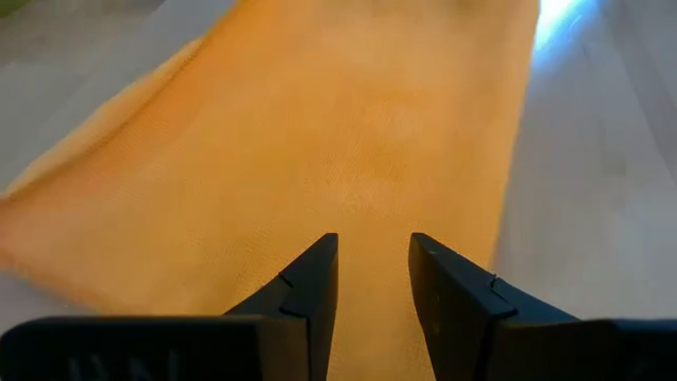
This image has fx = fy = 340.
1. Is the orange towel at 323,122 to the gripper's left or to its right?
left
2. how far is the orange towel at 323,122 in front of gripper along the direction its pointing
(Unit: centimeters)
8.9 cm
